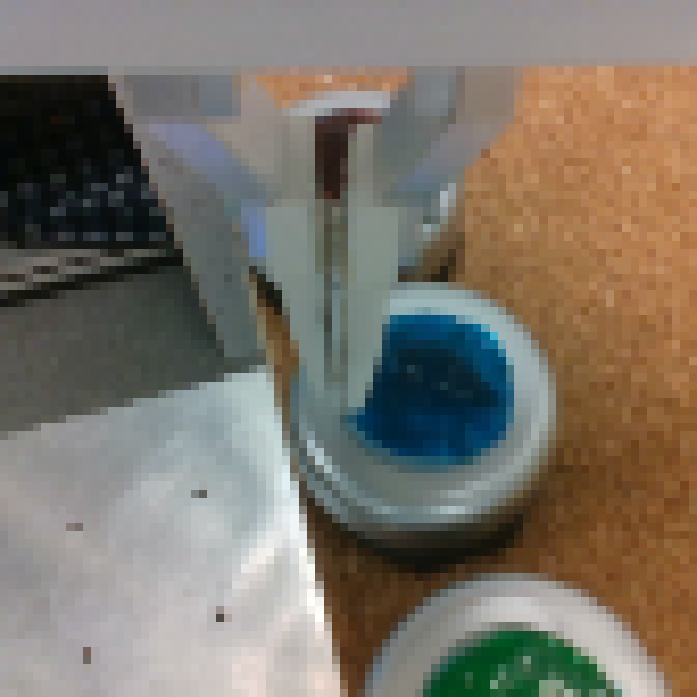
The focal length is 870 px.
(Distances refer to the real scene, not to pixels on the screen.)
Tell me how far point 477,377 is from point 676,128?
145 millimetres

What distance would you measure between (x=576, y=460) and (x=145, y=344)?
157.5 cm

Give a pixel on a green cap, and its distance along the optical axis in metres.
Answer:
[535, 651], 0.182 metres

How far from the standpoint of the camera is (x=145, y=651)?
2.116 feet

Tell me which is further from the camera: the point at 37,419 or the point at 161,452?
the point at 37,419

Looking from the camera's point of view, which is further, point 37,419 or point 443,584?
point 37,419

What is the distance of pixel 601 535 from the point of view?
233mm

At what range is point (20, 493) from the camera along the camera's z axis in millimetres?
711

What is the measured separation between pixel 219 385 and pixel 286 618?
0.204 meters

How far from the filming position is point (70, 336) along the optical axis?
5.761 feet

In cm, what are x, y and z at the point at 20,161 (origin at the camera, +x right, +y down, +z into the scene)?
(-65.9, -36.9, 172.8)

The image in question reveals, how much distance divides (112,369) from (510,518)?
1590 millimetres

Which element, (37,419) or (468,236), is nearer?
(468,236)

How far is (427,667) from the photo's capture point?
18.7 centimetres

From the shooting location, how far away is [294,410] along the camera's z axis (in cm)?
21.8

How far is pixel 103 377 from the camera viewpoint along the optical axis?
5.611 feet

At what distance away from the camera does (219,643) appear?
643 millimetres

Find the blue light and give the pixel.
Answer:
(435, 402)

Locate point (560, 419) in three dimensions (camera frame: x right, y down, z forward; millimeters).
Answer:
(58, 20, 250)
